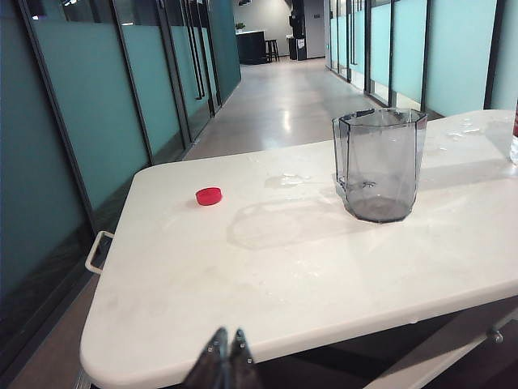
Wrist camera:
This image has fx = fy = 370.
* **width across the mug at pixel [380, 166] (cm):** 8.5
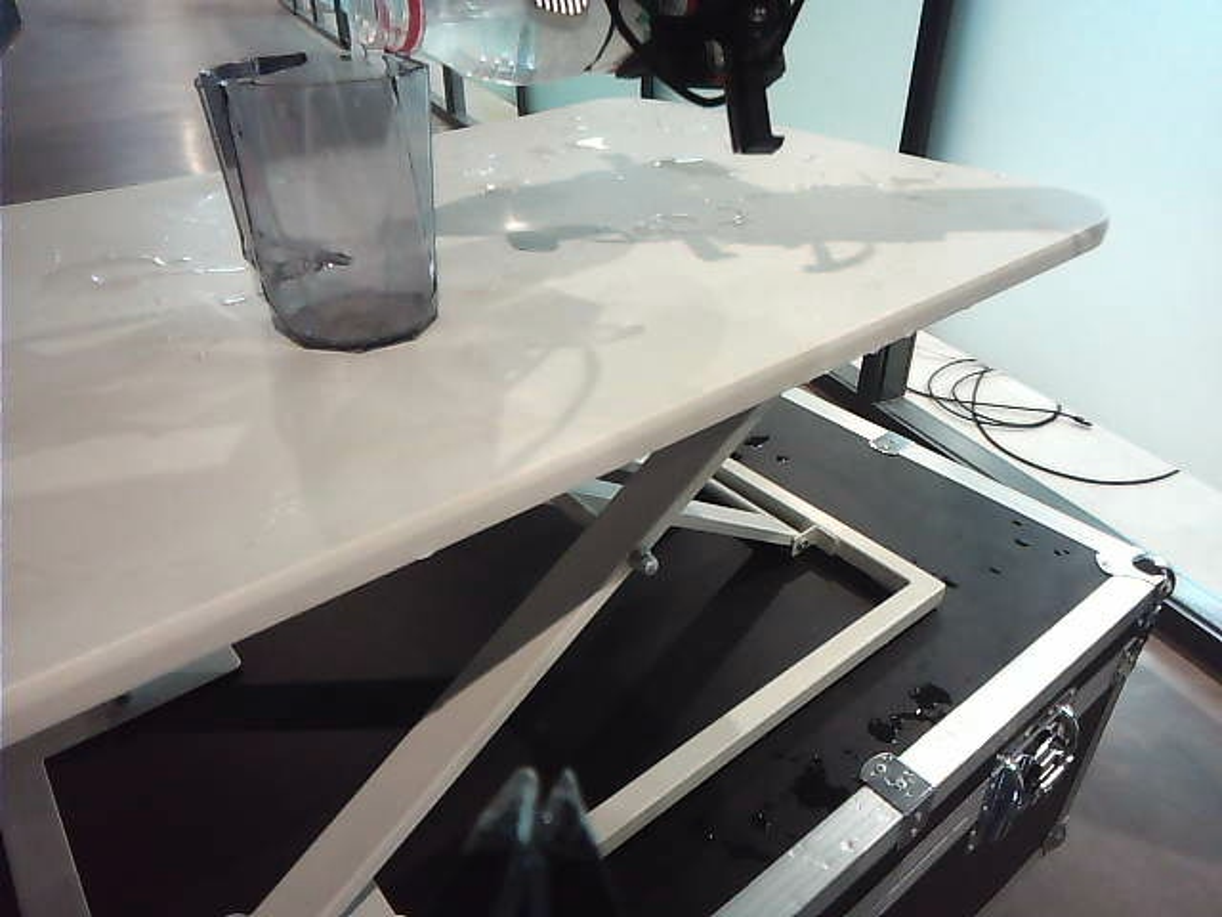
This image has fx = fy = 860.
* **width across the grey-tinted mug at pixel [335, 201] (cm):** 7.5
